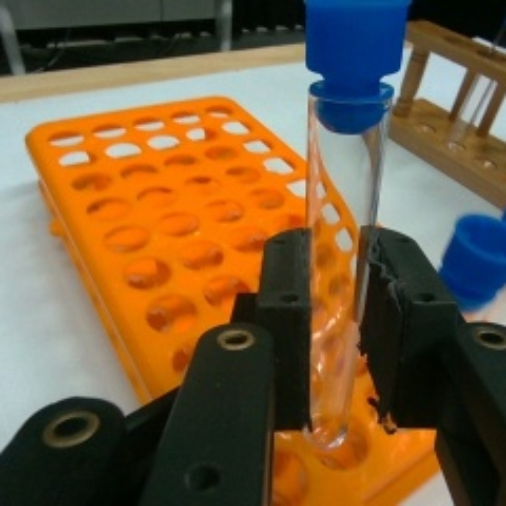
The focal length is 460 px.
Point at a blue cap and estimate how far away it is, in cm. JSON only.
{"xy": [488, 251], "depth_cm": 10.1}
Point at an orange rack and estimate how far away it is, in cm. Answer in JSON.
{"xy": [173, 180], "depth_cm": 22.3}
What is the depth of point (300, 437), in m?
0.136
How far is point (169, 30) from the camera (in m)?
2.115
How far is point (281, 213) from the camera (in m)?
0.213
